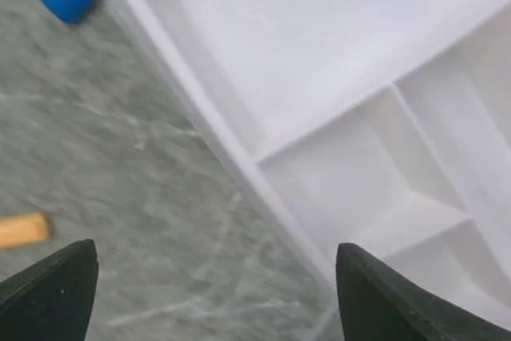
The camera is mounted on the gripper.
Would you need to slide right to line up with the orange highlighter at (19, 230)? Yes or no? No
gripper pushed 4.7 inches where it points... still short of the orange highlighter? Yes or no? Yes
